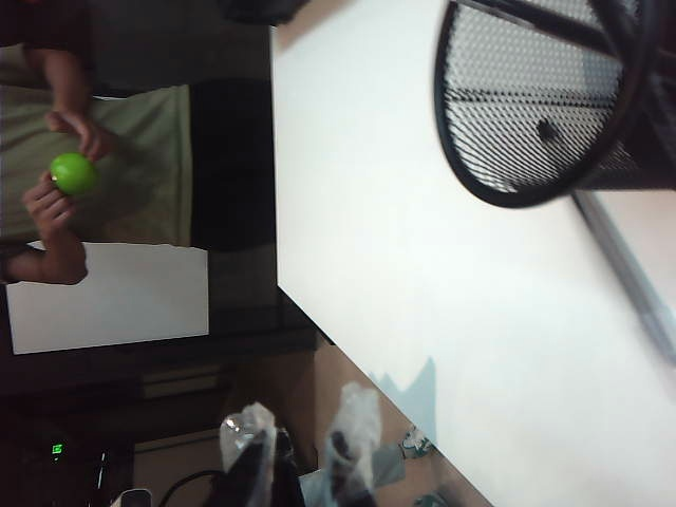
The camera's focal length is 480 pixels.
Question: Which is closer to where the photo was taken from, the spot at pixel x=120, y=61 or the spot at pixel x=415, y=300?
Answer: The spot at pixel x=415, y=300

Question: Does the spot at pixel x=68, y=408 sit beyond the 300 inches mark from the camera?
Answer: No

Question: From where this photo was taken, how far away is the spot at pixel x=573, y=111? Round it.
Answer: 8 inches

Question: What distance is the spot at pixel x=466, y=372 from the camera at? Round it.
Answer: 14 inches

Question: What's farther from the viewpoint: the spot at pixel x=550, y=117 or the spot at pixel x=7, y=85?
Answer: The spot at pixel x=7, y=85

